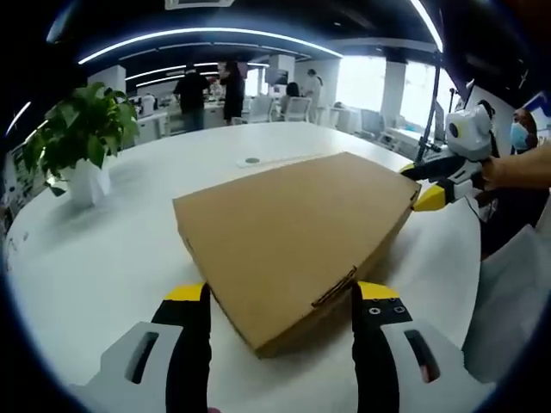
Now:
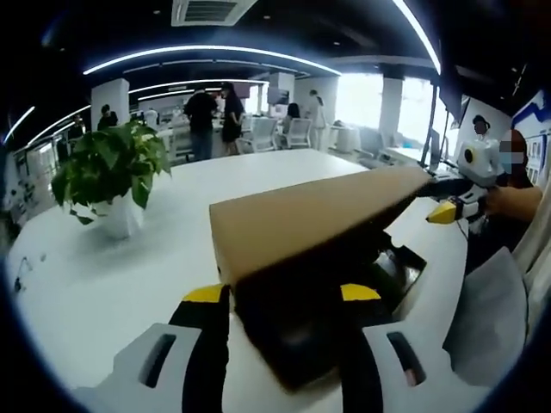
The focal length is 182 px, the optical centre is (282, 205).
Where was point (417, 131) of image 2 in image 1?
[420, 116]
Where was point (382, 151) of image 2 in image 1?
[384, 133]
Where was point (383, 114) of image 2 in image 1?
[385, 98]
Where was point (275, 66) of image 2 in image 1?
[275, 48]
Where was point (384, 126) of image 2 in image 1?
[386, 110]
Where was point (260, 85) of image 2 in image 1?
[260, 68]
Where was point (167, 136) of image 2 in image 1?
[162, 118]
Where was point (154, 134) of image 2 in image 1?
[126, 99]
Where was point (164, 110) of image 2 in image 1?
[162, 95]
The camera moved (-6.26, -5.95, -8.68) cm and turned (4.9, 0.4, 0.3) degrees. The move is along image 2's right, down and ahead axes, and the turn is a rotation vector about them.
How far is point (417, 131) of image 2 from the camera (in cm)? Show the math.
In image 1: (420, 116)
Lens distortion: too large to triangulate
Depth by eye ≈ 339.8 cm
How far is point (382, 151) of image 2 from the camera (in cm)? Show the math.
In image 1: (384, 133)
Lens distortion: too large to triangulate
Depth by eye ≈ 266.8 cm
